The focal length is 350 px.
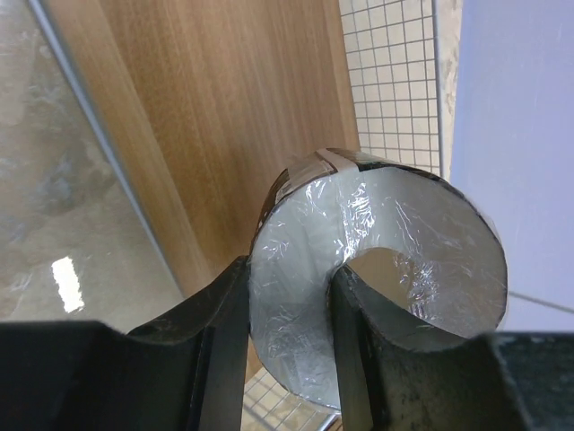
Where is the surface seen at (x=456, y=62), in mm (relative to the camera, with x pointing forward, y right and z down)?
(441, 205, -200)

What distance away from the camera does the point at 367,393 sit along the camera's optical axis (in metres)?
0.070

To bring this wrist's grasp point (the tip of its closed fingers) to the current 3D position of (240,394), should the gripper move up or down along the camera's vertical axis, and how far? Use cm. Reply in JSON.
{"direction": "down", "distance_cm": 3.6}

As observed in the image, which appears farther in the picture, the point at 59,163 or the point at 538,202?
the point at 538,202

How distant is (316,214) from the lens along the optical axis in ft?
0.401

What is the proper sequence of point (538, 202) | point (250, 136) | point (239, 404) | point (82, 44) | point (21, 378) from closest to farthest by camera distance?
point (21, 378) < point (239, 404) < point (82, 44) < point (250, 136) < point (538, 202)

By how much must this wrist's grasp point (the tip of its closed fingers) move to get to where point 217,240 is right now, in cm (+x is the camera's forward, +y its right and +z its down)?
(7.0, -4.6, -0.6)

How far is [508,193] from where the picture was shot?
1.524 ft

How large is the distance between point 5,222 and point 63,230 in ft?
0.073

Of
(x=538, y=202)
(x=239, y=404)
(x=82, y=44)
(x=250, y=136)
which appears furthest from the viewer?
(x=538, y=202)

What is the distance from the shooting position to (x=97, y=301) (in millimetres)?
186

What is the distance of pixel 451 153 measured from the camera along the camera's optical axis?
1.571 ft

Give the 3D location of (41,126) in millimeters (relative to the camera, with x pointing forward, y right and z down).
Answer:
(155, -113, -42)

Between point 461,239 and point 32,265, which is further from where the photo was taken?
point 32,265

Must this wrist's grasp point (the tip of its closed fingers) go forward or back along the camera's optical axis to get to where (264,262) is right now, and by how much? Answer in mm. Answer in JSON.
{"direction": "back", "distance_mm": 26}

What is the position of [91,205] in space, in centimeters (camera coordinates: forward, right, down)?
(17.6, -10.2, -0.8)

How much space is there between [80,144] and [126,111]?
0.088 feet

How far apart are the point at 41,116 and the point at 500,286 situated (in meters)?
0.203

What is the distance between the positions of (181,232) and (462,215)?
146 millimetres

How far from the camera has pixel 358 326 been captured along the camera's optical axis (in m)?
0.080

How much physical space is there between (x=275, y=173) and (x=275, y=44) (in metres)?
0.082

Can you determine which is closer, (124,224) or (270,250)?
(270,250)

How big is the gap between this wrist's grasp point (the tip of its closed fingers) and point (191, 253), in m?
0.084

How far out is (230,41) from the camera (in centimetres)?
19.9

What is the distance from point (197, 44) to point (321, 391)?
178 millimetres

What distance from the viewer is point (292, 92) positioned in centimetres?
24.0

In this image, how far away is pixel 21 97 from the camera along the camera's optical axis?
14.9 cm
